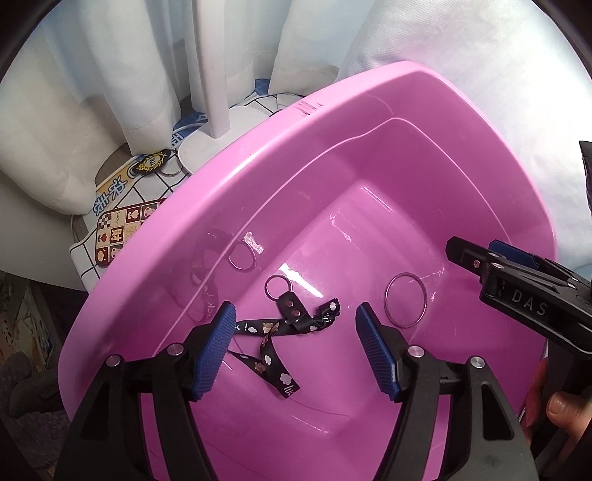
distance camera the white pole at <210, 74>
Maybe 162 millimeters.

Measure how far the pink tub at <370, 111> and the black ribbon keychain at <285, 325> are from each other.
Just about 207 millimeters.

Estimate the camera's range to the pink tub at <370, 111>.
I'd estimate 131 millimeters.

What's the distance from my viewpoint to the patterned cloth at <122, 221>?
Approximately 226 millimeters.

i need the depth for the black ribbon keychain at <285, 325>
About 223 millimeters.

